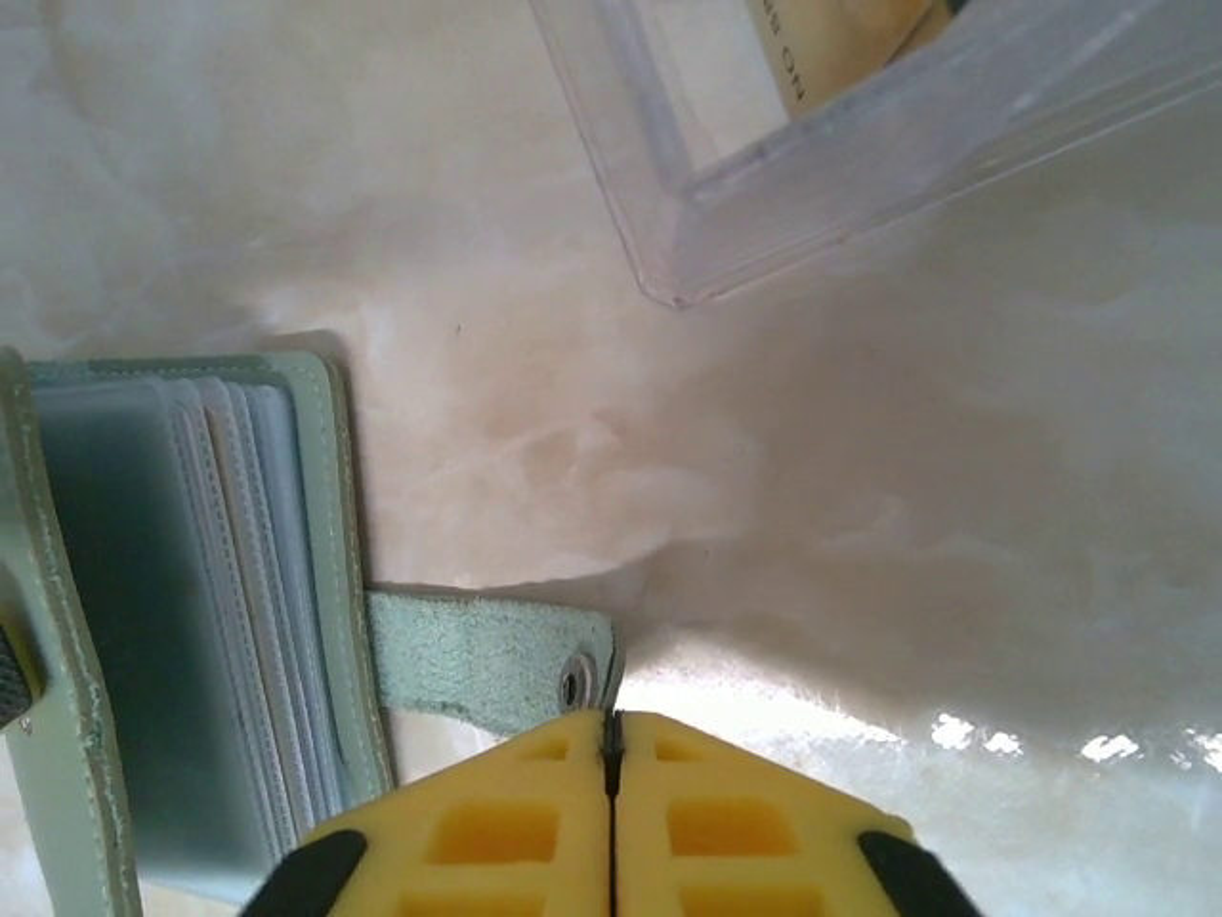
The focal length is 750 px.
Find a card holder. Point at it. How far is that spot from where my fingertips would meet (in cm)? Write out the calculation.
Where the fingertips would meet: at (616, 750), depth ≈ 9.3 cm
Card holder: at (201, 725), depth ≈ 11.6 cm
Forward = object depth - fingertip depth = 11.6 - 9.3 = 2.3 cm
Right of the fingertips ≈ -6.5 cm
Down from the fingertips ≈ 0.5 cm
Straight-line distance = sqrt(forward^2 + right^2 + down^2) = sqrt(2.3^2 + (-6.5)^2 + 0.5^2) = 6.9 cm
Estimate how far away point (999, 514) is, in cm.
9.1
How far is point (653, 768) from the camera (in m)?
0.07
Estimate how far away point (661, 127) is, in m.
0.10
